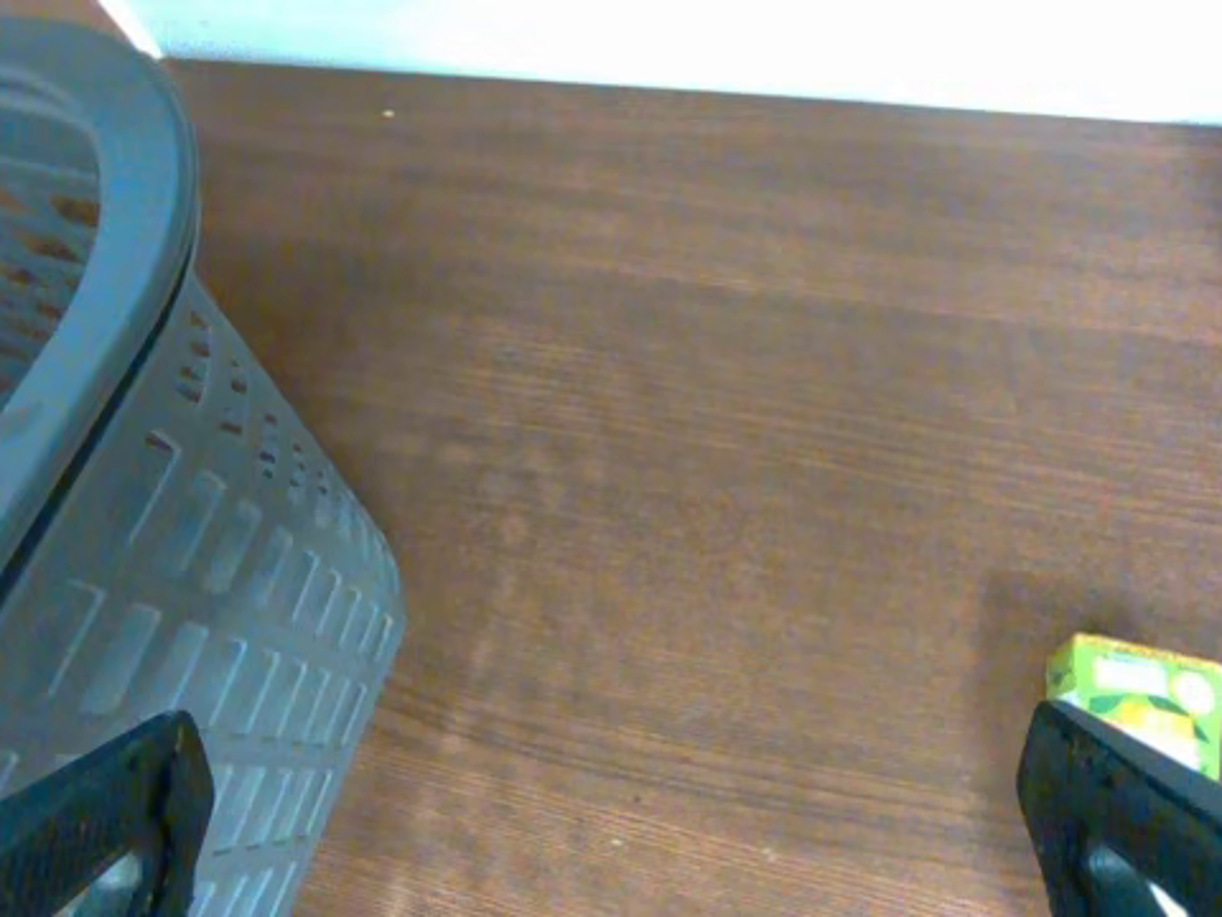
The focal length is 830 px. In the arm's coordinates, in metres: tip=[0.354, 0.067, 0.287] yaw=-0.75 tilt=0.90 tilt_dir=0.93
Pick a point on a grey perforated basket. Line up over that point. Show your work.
Grey perforated basket: at (95, 551)
Spot straight below the gripper: (707, 825)
Offset right in the picture ≈ -0.117 m
Offset up in the picture ≈ 0.045 m
Picture right, in the arm's axes = (cos(yaw), sin(yaw)) = (cos(-0.75), sin(-0.75)) = (0.732, -0.682)
Picture up, in the arm's axes = (-sin(yaw), cos(yaw)) = (0.682, 0.732)
Move = offset right × picture right + offset up × picture up = -0.117 × (0.732, -0.682) + 0.045 × (0.682, 0.732) = (-0.055, 0.113) m
New position = tip + move = (0.354, 0.067) + (-0.055, 0.113) = (0.299, 0.180) m
Length of the move = √((-0.055)² + 0.113²) = 0.126 m
Lined up before moving (within 0.02 m)? 0.126 ≥ 0.02, so no
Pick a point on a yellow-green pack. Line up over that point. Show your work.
Yellow-green pack: at (1154, 689)
Spot straight below the gripper: (707, 825)
Offset right in the picture ≈ 0.176 m
Offset up in the picture ≈ 0.047 m
Picture right, in the arm's axes = (cos(yaw), sin(yaw)) = (cos(-0.75), sin(-0.75)) = (0.732, -0.682)
Picture up, in the arm's axes = (-sin(yaw), cos(yaw)) = (0.682, 0.732)
Move = offset right × picture right + offset up × picture up = 0.176 × (0.732, -0.682) + 0.047 × (0.682, 0.732) = (0.161, -0.086) m
New position = tip + move = (0.354, 0.067) + (0.161, -0.086) = (0.515, -0.019) m
Length of the move = √(0.161² + (-0.086)²) = 0.183 m
Lined up before moving (within 0.02 m)? 0.183 ≥ 0.02, so no
